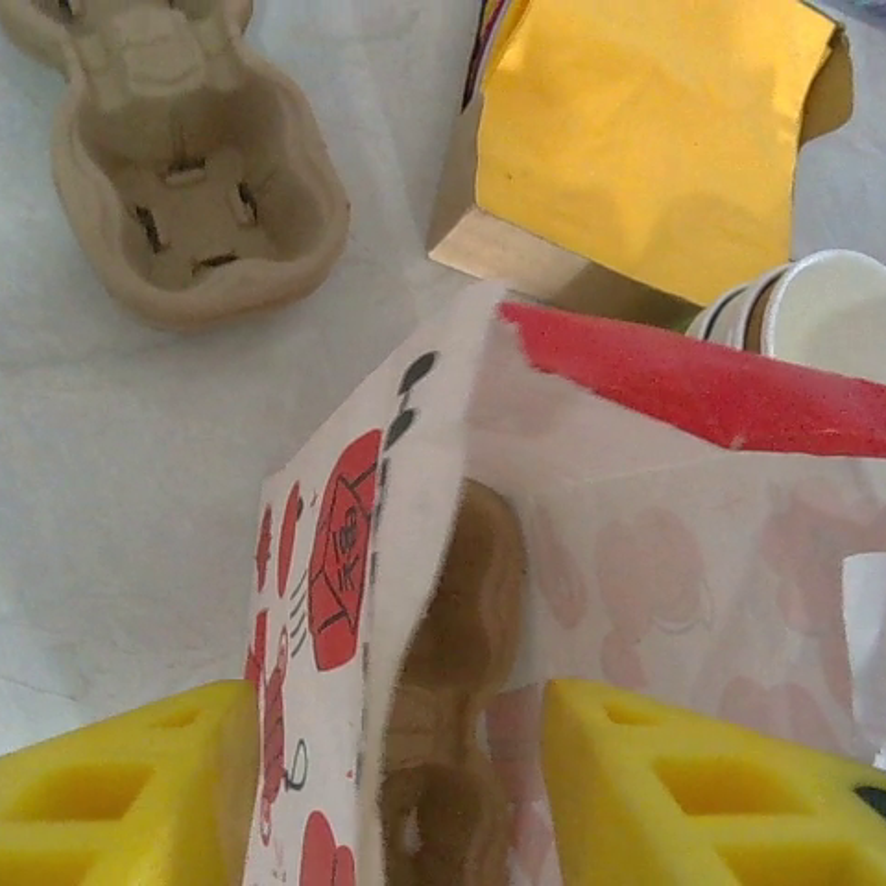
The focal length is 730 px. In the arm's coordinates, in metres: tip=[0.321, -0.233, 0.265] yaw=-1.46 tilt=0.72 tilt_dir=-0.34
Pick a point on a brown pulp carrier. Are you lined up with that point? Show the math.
Brown pulp carrier: at (460, 646)
Going straight down, the gripper lands at: (196, 622)
Gap right in the image ≈ 0.108 m
Gap up in the image ≈ -0.011 m
Image right, in the arm's axes = (cos(yaw), sin(yaw)) = (cos(-1.46), sin(-1.46)) = (0.111, -0.994)
Image up, in the arm's axes = (-sin(yaw), cos(yaw)) = (0.994, 0.111)
Move = gap right × image right + gap up × image up = 0.108 × (0.111, -0.994) + (-0.011) × (0.994, 0.111) = (0.001, -0.109) m
New position = tip + move = (0.321, -0.233) + (0.001, -0.109) = (0.322, -0.342) m
Distance to move = √(0.001² + (-0.109)²) = 0.109 m
Lined up (within 0.02 m)? 0.109 ≥ 0.02, so no
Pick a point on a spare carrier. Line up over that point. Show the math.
Spare carrier: at (192, 176)
Going straight down, the gripper lands at: (196, 622)
Gap right in the image ≈ -0.014 m
Gap up in the image ≈ 0.194 m
Image right, in the arm's axes = (cos(yaw), sin(yaw)) = (cos(-1.46), sin(-1.46)) = (0.111, -0.994)
Image up, in the arm's axes = (-sin(yaw), cos(yaw)) = (0.994, 0.111)
Move = gap right × image right + gap up × image up = -0.014 × (0.111, -0.994) + 0.194 × (0.994, 0.111) = (0.191, 0.035) m
New position = tip + move = (0.321, -0.233) + (0.191, 0.035) = (0.512, -0.198) m
Distance to move = √(0.191² + 0.035²) = 0.194 m
Lined up before the move (within 0.02 m)? 0.194 ≥ 0.02, so no
